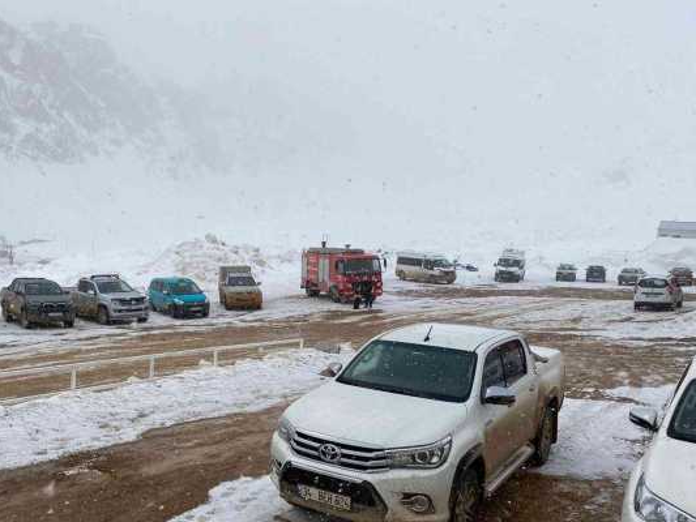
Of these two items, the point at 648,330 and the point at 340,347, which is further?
the point at 648,330

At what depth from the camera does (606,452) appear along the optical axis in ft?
30.6

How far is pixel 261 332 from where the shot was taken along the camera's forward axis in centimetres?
2266

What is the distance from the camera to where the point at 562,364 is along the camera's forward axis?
31.1 ft

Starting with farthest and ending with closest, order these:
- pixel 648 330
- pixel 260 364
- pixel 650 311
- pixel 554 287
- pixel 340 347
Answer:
1. pixel 554 287
2. pixel 650 311
3. pixel 648 330
4. pixel 340 347
5. pixel 260 364

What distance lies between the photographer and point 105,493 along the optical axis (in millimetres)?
7173

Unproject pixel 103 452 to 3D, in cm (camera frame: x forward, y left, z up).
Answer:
(854, 313, -246)

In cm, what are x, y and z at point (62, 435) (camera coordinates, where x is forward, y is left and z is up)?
(910, 392, -239)

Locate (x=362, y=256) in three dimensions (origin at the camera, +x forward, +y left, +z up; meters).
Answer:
(32.75, -0.68, 0.22)

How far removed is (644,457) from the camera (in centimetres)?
566

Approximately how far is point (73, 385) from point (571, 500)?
7944 mm

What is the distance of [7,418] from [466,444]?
6773 mm

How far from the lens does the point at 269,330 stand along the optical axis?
23042mm

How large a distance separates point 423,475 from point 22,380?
11.0 meters

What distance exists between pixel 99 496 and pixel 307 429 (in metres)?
2.70

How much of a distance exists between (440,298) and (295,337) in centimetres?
1653

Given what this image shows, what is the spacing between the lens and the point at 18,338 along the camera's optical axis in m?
20.8

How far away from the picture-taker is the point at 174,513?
6743 millimetres

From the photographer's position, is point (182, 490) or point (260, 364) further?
point (260, 364)

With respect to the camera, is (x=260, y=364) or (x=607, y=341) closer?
(x=260, y=364)

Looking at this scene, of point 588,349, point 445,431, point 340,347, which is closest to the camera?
point 445,431

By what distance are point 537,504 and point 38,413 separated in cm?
703

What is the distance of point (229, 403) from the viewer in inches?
451
